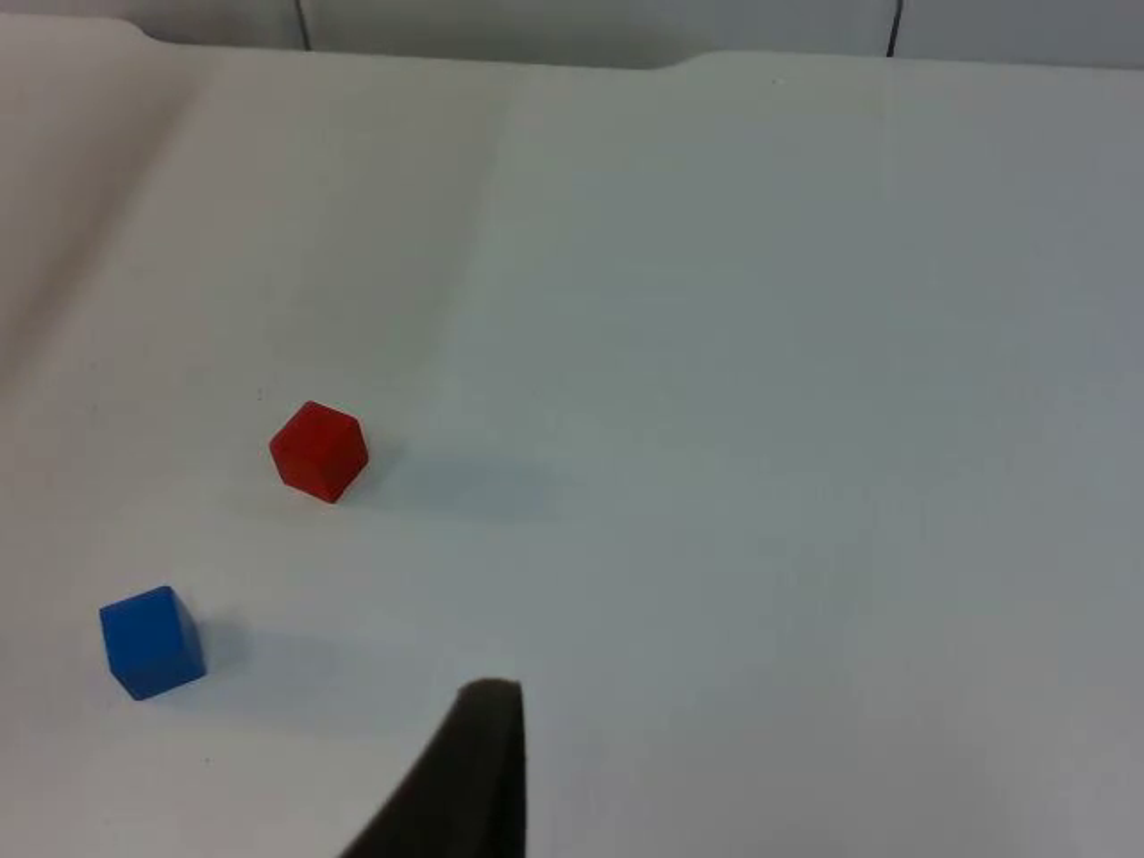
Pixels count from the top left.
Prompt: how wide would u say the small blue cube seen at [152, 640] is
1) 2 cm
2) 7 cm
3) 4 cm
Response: 3

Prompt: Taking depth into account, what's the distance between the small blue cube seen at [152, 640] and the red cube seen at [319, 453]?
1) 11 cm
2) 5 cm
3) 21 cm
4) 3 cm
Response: 1

